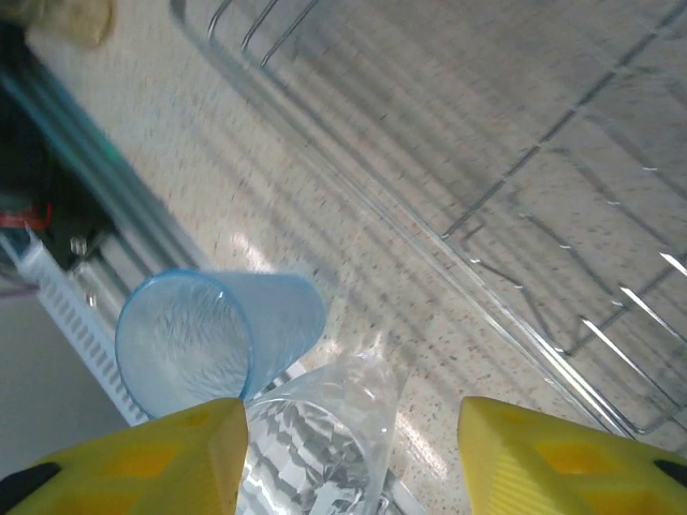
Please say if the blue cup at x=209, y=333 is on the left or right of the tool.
left
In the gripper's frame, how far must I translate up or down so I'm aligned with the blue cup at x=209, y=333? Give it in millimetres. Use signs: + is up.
-101
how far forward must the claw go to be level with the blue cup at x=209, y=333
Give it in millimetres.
171
